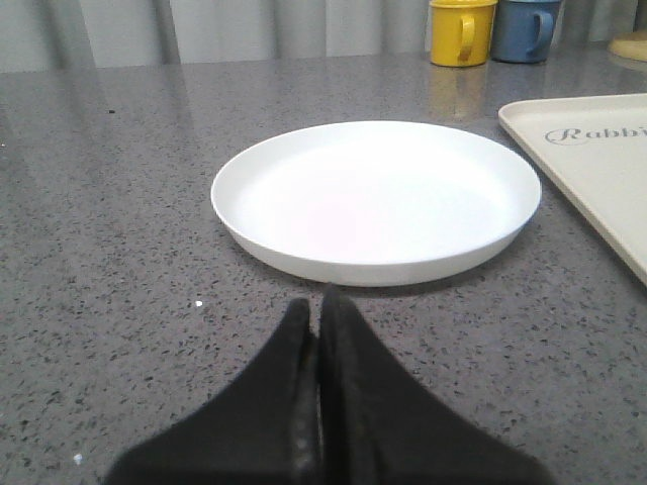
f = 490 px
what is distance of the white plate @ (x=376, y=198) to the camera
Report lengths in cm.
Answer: Around 30.6 cm.
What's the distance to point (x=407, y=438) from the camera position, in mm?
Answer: The depth is 64 mm.
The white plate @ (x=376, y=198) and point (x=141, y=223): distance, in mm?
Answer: Around 143 mm.
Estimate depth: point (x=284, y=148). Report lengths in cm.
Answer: Approximately 35.6 cm.
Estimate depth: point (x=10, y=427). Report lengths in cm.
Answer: Somewhere near 17.3 cm.
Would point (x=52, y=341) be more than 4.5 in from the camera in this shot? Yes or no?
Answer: yes
